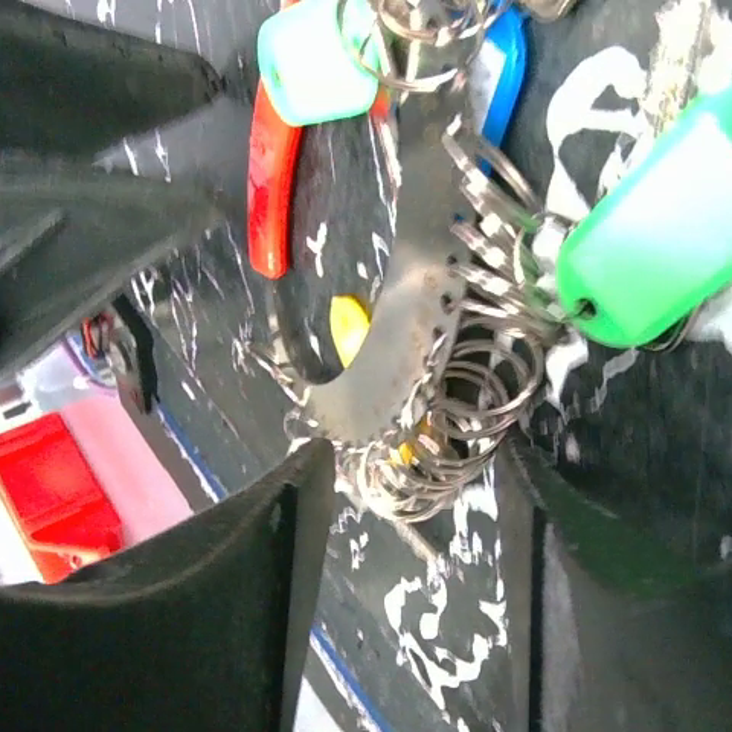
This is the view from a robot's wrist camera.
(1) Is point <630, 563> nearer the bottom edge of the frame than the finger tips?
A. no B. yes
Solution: B
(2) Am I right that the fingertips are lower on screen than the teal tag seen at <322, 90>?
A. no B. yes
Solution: B
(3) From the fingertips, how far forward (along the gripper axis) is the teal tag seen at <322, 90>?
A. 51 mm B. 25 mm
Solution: A
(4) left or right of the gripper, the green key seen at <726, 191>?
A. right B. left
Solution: A
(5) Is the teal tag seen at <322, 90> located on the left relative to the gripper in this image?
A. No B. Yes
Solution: B
